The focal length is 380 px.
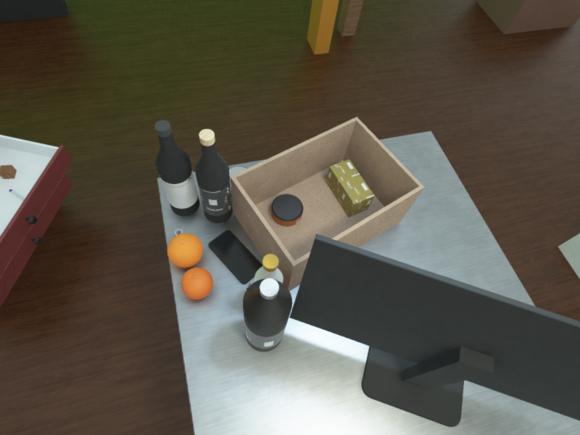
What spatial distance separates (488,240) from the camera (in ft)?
3.432

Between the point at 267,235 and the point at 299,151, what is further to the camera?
the point at 299,151

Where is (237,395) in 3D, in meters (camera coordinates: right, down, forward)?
(-0.111, 0.377, 0.803)

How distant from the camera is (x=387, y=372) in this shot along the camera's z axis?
843mm

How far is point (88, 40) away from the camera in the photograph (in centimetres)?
227.0

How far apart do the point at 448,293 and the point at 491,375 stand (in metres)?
0.334

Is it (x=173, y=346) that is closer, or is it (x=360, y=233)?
(x=360, y=233)

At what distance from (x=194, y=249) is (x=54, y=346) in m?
0.948

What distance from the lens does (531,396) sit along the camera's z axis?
72.0 centimetres

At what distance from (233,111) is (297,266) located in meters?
1.502

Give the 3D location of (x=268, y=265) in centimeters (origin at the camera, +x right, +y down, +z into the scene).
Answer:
(-4.0, 9.0, 70.6)

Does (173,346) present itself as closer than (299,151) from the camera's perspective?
No

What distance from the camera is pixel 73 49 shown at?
87.35 inches

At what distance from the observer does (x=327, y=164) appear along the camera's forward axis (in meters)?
1.097

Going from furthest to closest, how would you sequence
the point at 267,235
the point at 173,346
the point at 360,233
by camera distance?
the point at 173,346, the point at 360,233, the point at 267,235

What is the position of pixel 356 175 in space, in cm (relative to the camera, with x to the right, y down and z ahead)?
(17.9, -11.5, 102.5)

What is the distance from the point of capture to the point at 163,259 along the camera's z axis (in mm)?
1631

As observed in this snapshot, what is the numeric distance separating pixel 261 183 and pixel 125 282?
928 millimetres

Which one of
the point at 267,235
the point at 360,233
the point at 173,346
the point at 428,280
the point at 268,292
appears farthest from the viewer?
the point at 173,346

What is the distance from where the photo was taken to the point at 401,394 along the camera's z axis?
0.822 m

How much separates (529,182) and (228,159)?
159.4 cm

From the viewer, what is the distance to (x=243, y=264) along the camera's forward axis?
0.940m

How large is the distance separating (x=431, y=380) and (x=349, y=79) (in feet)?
6.349
